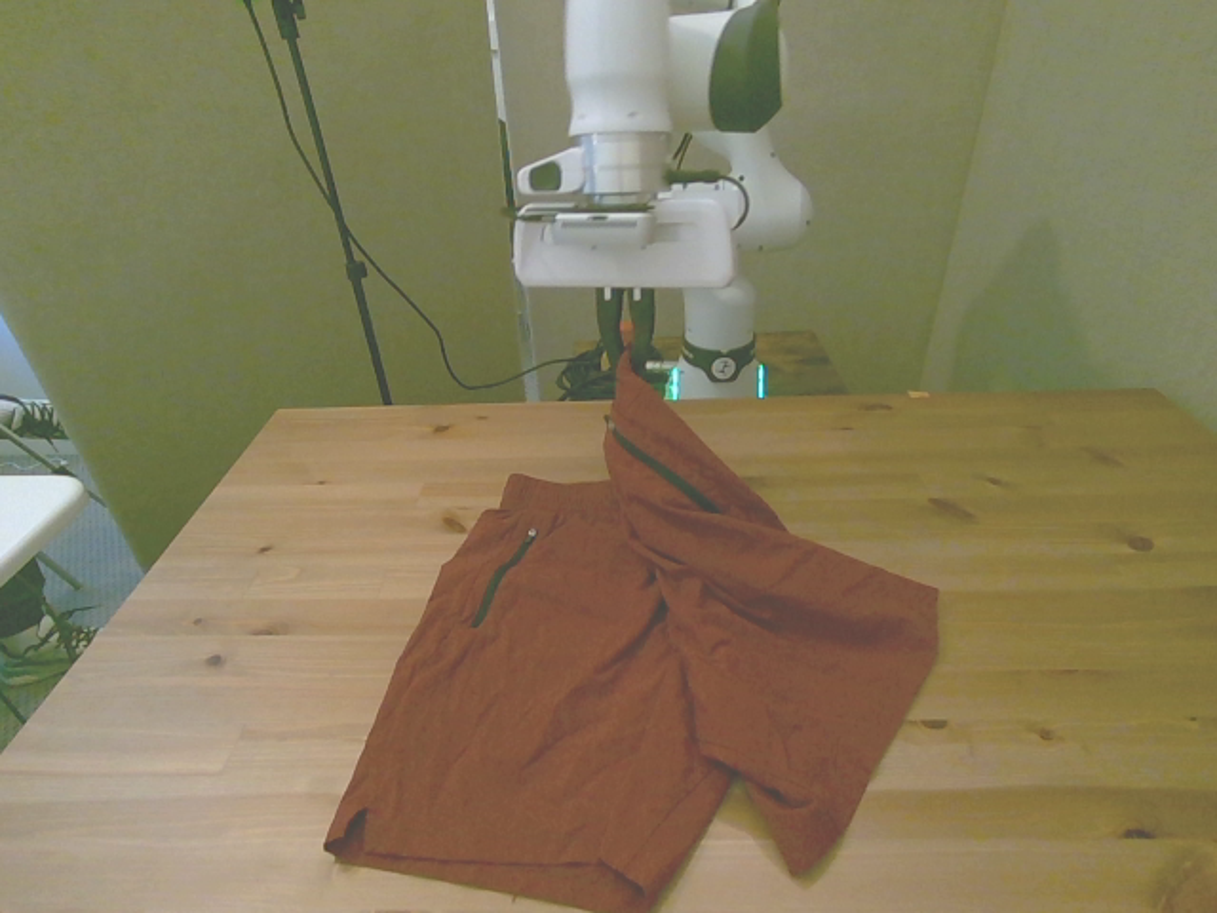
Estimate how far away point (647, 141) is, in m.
0.591
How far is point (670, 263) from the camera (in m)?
0.634
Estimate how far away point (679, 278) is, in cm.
63.7
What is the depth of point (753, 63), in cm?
61.4
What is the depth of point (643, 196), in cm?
62.1
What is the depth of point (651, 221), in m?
0.629
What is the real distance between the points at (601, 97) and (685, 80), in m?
0.097
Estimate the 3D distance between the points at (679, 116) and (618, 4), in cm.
12.5
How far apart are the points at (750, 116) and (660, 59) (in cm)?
10.7
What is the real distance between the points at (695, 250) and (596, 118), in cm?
13.0
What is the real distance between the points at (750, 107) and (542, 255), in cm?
21.8
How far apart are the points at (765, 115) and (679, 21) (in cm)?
10.6
